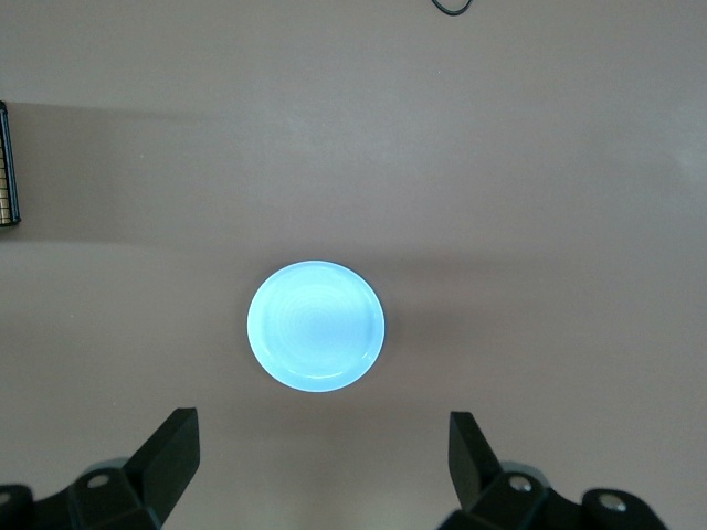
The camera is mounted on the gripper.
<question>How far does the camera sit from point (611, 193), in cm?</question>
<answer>56.3 cm</answer>
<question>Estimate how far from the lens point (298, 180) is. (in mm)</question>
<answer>562 mm</answer>
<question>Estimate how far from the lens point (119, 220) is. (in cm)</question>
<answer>57.1 cm</answer>
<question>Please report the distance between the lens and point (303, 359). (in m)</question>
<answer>0.598 m</answer>
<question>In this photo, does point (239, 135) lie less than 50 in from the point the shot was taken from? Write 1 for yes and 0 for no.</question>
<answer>1</answer>
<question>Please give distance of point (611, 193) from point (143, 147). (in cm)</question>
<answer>62.1 cm</answer>
